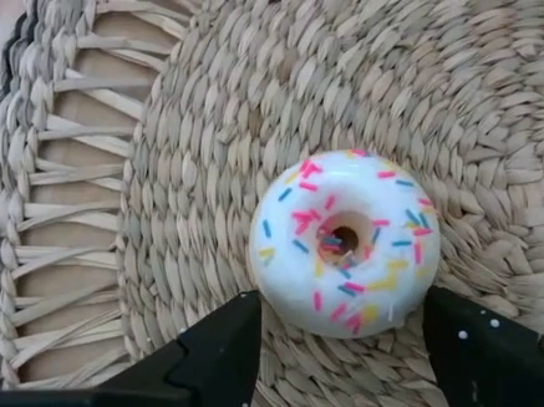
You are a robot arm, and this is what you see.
Pointing the fingers straight at the small white donut at (344,235) calls for a shift of 0.0 inches right and 0.8 inches up.
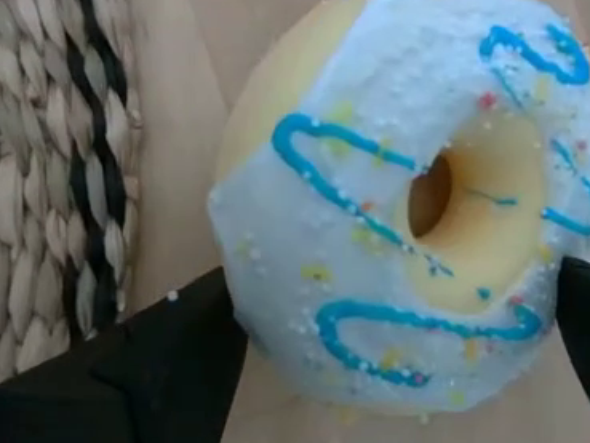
Pointing the fingers straight at the white-iced donut at (427,80) calls for a shift of 0.0 inches right and 1.7 inches up.
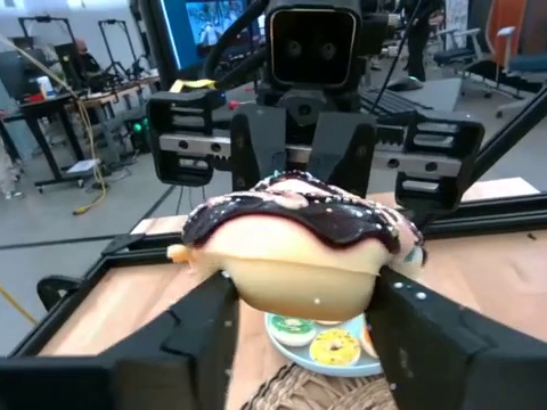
Pointing the fingers straight at the yellow donut at (335,349) calls for a shift of 2.3 inches right and 7.5 inches down.
